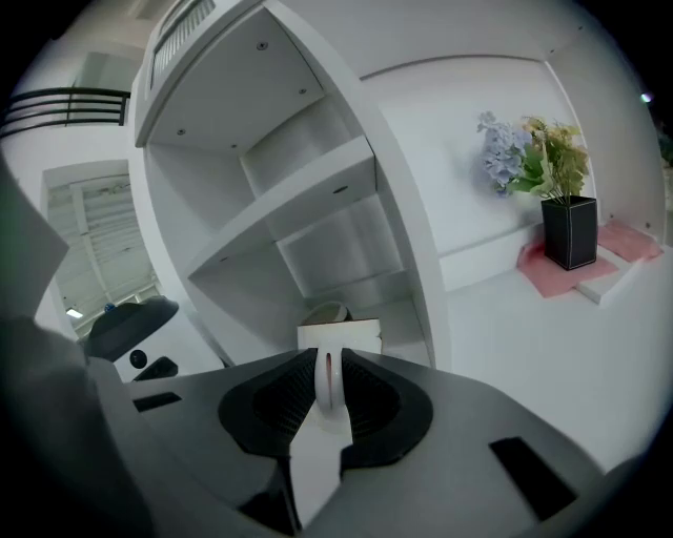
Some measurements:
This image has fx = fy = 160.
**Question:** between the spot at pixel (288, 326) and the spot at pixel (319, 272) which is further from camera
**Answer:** The spot at pixel (319, 272) is deeper.

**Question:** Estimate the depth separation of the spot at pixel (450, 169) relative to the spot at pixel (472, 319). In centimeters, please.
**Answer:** by 3.2 cm

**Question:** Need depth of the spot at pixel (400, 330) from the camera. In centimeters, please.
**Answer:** Roughly 25.4 cm.

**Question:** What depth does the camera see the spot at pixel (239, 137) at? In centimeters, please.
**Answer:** Its depth is about 25.6 cm.

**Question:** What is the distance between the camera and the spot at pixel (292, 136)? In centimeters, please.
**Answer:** Roughly 29.0 cm.

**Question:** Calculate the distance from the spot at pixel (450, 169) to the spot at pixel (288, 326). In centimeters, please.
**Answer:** Close to 47.1 cm.

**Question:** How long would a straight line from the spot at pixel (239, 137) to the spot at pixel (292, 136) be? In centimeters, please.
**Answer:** Looks like 11.9 cm.

